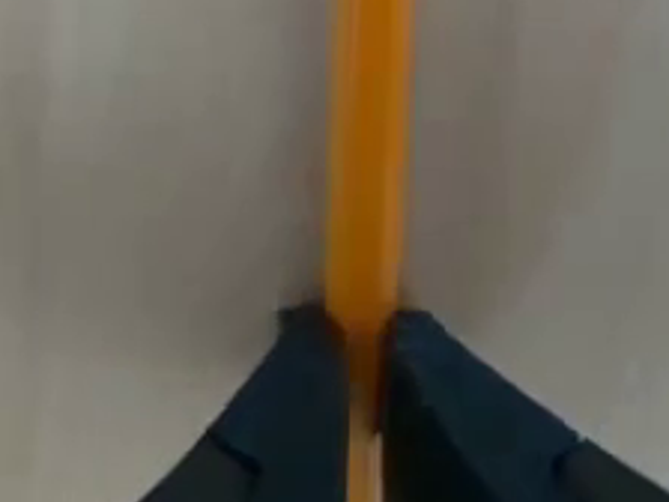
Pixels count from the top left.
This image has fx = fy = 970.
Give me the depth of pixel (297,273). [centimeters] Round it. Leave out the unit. 10
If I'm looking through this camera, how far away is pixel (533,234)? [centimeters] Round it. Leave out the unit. 10
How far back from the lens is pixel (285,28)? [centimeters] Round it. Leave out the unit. 9
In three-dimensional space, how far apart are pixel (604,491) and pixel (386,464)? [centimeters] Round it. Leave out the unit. 2
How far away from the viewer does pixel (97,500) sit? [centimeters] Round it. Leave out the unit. 11
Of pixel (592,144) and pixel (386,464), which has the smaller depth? pixel (386,464)
